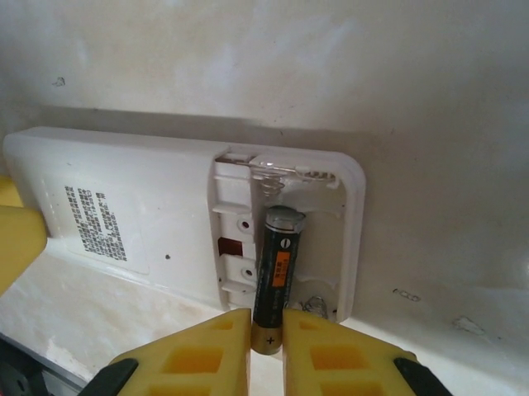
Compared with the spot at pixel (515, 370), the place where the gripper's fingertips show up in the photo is higher.
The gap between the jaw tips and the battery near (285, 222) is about 3.3 centimeters.
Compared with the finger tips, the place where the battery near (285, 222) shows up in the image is higher.
